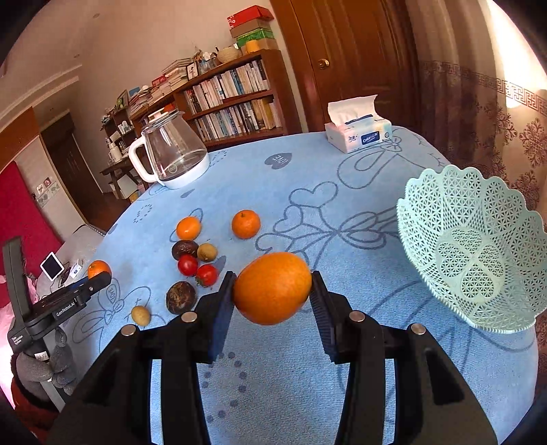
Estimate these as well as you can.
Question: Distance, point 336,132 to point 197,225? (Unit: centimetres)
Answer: Somewhere around 32.3 centimetres.

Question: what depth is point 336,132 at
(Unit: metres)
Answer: Maybe 0.389 metres.

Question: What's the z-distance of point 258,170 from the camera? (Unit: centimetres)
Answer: It's 43.1 centimetres away.

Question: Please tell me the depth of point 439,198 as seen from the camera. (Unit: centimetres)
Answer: It's 20.0 centimetres away.

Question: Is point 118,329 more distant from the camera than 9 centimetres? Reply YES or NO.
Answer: YES.

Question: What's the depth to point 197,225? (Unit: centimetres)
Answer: I'd estimate 32.0 centimetres.

